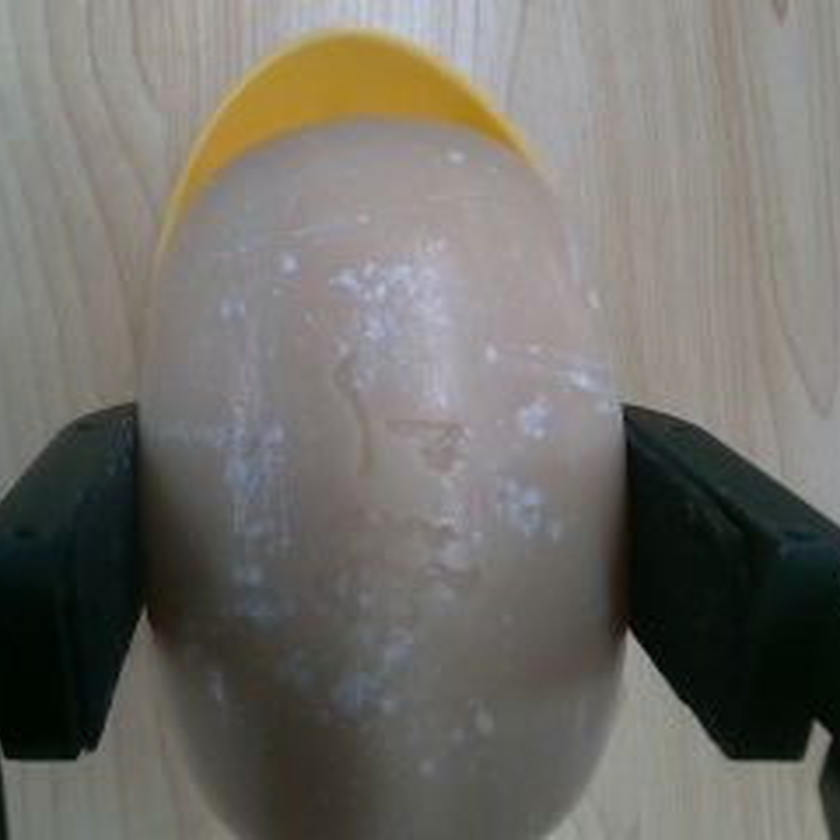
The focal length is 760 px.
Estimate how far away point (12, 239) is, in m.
0.17
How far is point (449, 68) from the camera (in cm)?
17.6
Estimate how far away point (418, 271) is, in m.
0.07
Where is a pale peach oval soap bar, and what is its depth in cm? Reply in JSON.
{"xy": [383, 432], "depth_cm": 6.9}
